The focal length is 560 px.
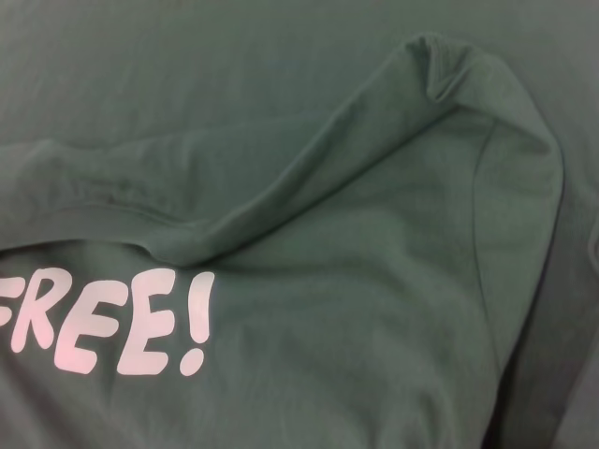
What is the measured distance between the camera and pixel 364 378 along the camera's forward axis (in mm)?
230

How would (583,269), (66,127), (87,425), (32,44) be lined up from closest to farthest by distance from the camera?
(583,269)
(87,425)
(66,127)
(32,44)

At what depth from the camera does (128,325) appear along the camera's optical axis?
28.9 cm

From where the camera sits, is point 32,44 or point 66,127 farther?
point 32,44

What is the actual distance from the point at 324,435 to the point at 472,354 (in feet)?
0.221

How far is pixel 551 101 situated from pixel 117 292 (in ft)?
0.748

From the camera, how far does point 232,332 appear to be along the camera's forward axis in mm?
257

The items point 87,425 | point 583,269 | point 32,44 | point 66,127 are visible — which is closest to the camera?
point 583,269

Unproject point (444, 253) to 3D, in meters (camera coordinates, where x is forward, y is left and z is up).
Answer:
(0.234, -0.057, -0.012)

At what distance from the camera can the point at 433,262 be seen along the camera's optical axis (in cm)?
23.4

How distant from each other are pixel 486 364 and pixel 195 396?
0.129 meters

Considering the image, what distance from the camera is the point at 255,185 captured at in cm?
29.4

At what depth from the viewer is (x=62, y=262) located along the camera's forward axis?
326 millimetres

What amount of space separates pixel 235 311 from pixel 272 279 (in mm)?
22

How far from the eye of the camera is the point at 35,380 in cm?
30.7

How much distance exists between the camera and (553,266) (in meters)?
0.217

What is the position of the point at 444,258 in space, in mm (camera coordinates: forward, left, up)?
(233, -57, -13)

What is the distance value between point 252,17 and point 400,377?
0.239 m

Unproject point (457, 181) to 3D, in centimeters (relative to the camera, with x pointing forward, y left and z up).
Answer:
(24.6, -6.6, 1.9)

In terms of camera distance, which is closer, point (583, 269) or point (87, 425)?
point (583, 269)

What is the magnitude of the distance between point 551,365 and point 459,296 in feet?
0.132

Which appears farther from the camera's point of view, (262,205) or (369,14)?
(369,14)

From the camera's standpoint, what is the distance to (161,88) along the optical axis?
0.364 meters
